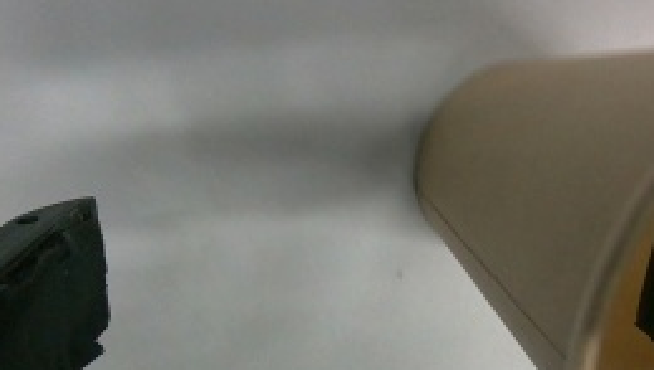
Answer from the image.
Quick one: the spot at [137, 361] or the spot at [597, 119], which is farther out from the camera? Reply in plain English.

The spot at [137, 361].

What's the distance from my viewpoint to the spot at [111, 240]? Use cm. Reply in plain English.

Estimated at 12.6 cm.

Taking depth into account, what's the distance between the spot at [64, 94] and the spot at [308, 86]? Use cm. Reply in plain English.

My estimate is 5.3 cm.

Range to the spot at [466, 119]? Use cm. Reply in plain English.

Estimated at 11.7 cm.

How far from the spot at [597, 119] is the spot at [137, 361]? Use cm. Reply in plain English.

Estimated: 11.7 cm.

Between the spot at [111, 240] and the spot at [199, 154], what's the distance? Use cm. Reply in plain English.

Just about 2.9 cm.

How far away from the viewer does the spot at [199, 154] sit? Use cm. Reply in plain English.

12.5 cm, roughly.

distance from camera to the spot at [64, 94]? Use cm. Reply in plain English.

The spot at [64, 94] sits about 11.6 cm away.

